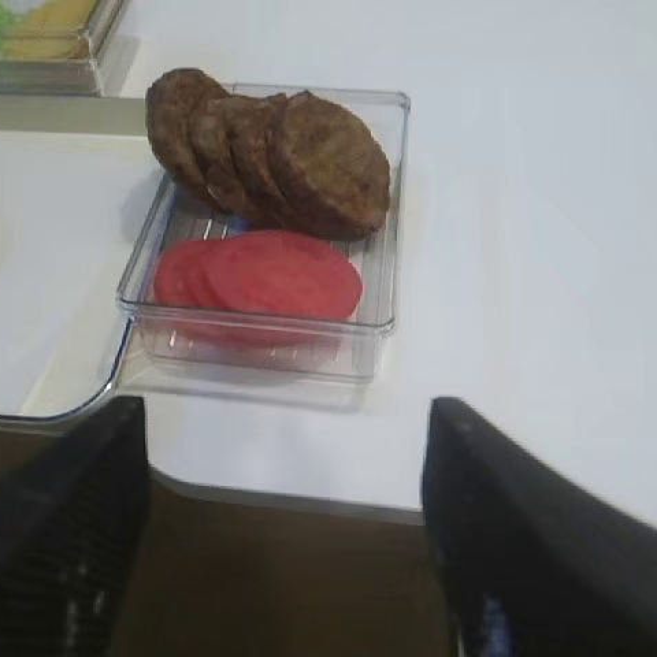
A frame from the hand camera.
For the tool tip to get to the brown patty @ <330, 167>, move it 1.0 inches to the right, 0.1 inches up and 11.1 inches forward.
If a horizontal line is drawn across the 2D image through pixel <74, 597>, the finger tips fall above it.
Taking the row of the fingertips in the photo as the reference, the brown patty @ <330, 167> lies above it.
